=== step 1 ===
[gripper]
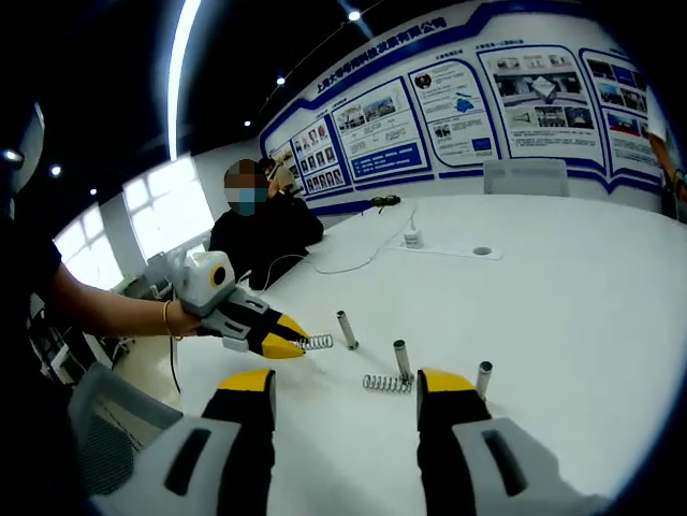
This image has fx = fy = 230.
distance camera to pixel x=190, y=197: 361 cm
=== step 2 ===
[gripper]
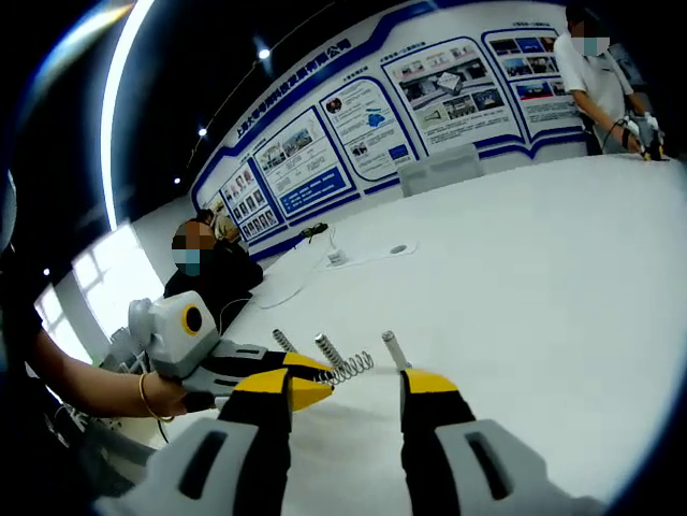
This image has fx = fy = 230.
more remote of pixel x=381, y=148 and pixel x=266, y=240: pixel x=266, y=240
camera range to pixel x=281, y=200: 290 cm
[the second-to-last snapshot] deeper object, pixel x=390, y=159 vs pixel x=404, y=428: pixel x=390, y=159
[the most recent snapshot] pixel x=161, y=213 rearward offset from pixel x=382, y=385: 327 cm
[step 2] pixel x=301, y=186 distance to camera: 265 cm
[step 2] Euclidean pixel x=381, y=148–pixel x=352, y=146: 31 cm
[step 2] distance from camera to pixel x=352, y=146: 210 cm
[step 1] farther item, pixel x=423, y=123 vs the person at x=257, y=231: pixel x=423, y=123
